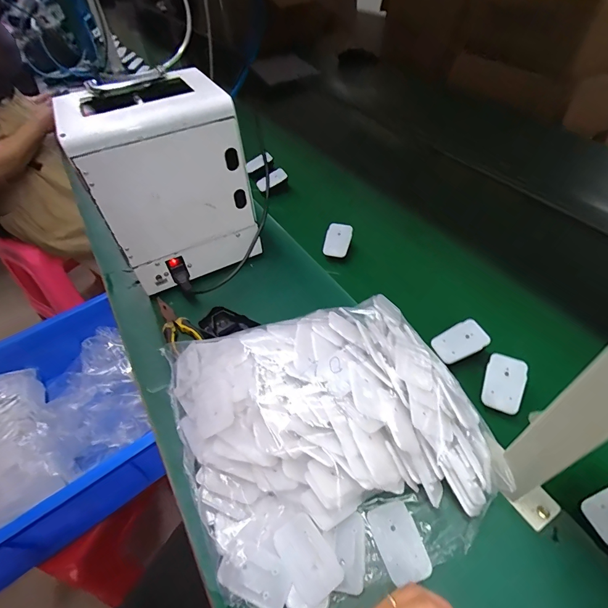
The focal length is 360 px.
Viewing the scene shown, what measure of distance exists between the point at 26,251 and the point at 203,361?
1.193 metres

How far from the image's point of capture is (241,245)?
61.5 centimetres

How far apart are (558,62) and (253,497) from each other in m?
1.536

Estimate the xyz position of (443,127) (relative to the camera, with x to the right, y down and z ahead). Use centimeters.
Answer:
(61.4, -77.8, 159.2)

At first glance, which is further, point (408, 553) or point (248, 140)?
point (248, 140)

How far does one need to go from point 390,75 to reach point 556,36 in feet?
1.861

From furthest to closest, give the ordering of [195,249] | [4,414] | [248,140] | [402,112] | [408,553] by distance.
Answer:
[402,112], [248,140], [4,414], [195,249], [408,553]

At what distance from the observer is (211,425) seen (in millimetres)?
377

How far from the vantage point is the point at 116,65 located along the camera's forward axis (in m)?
1.449

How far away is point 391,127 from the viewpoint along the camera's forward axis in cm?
164.6

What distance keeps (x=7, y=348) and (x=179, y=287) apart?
408mm

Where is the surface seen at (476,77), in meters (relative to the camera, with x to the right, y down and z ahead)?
(0.673, -0.885, 1.408)

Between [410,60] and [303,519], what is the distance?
5.510 feet

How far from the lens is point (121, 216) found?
1.669 ft

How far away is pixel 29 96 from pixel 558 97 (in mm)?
1726

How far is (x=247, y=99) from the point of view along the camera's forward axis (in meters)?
1.177

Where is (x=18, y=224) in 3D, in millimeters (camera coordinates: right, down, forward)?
(-833, -233, 1053)

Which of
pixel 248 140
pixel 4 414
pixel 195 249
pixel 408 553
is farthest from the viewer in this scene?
pixel 248 140

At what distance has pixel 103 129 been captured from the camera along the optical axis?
0.438m

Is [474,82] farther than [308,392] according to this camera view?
Yes

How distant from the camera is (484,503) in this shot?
367mm

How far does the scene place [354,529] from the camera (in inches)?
14.56

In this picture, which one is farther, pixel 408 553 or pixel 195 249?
pixel 195 249
